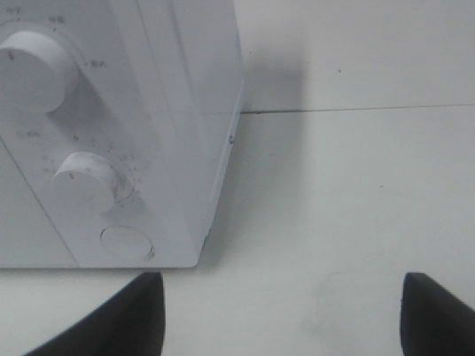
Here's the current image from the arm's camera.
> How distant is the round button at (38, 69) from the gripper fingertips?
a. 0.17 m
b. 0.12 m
a
